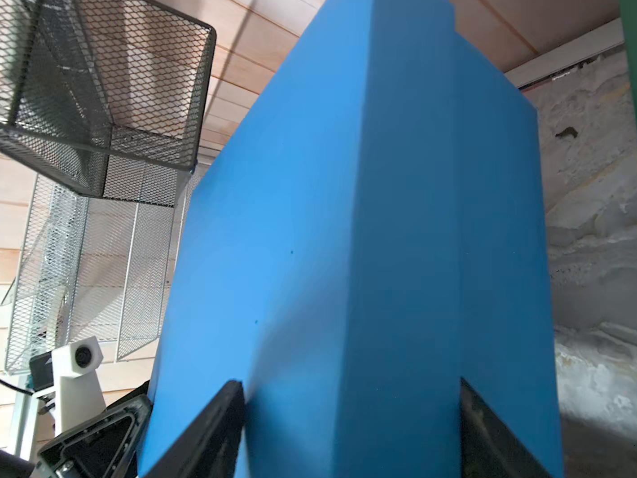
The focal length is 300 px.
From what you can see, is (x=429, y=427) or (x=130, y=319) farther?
(x=130, y=319)

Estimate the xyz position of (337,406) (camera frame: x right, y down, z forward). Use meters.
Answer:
(0.005, 0.035, 0.070)

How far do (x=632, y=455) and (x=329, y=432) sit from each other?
0.816 ft

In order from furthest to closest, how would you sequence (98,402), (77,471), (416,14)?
(98,402) > (77,471) > (416,14)

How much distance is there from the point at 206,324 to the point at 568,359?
25.9cm

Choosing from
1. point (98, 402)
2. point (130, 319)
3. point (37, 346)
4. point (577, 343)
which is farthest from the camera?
point (130, 319)

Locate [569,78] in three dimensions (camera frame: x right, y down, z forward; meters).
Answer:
(0.209, -0.124, 0.226)

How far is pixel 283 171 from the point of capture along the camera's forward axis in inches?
4.54

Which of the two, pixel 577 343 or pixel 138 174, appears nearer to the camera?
pixel 577 343

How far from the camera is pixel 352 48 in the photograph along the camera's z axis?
0.09 meters

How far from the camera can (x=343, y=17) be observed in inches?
3.84

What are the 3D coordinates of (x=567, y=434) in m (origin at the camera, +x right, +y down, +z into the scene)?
(0.188, 0.137, 0.216)

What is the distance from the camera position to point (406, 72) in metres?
0.09

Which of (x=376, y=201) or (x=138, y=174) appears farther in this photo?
(x=138, y=174)

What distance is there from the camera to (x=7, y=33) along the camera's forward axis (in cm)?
19.9

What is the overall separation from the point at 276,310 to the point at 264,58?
316 mm

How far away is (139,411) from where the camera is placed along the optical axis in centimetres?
28.4

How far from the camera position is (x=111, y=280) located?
54.4 cm

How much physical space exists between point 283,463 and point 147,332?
0.58 metres

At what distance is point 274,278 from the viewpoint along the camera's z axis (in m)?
0.11

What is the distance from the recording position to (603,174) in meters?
0.20

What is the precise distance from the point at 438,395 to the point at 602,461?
0.23 meters
